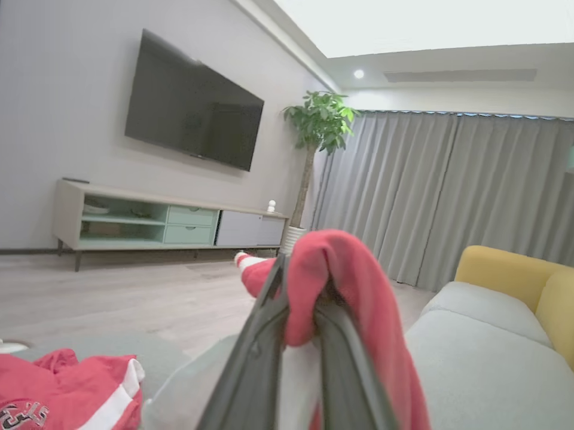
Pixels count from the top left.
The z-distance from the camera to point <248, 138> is 290.7cm.
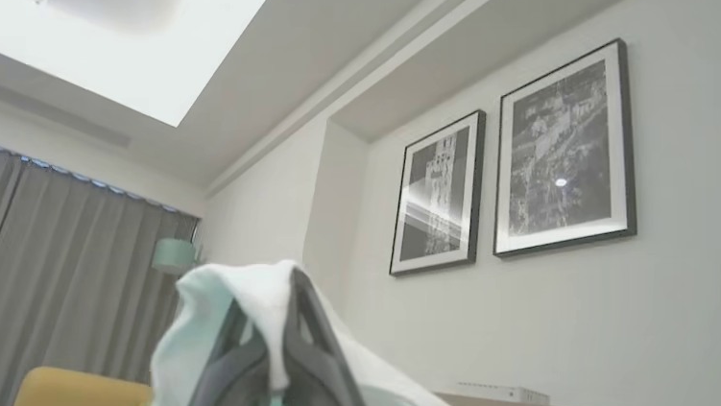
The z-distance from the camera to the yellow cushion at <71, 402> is 217.1cm.
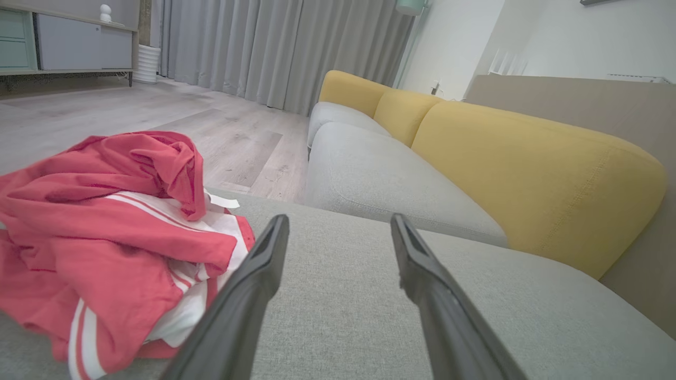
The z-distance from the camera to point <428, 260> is 7.9cm.
